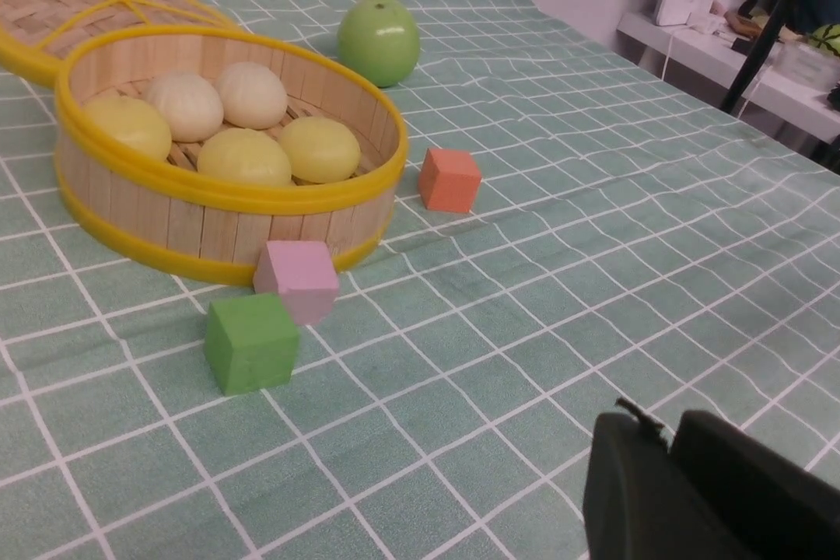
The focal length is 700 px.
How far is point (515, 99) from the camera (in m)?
0.771
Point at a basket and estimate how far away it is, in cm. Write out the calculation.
Pixel: (185, 222)
Opposite edges: (57, 142), (401, 172)
Apparent size = sqrt((401 - 57)^2 + (172 - 142)^2) = 345 px
Physical size ≈ 20.0 cm
Depth = focal length * physical size / apparent size = 700 * 20.0 / 345 = 40.6 cm
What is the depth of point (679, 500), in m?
0.090
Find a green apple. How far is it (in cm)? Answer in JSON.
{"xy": [379, 32], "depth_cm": 66.6}
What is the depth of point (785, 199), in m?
0.738
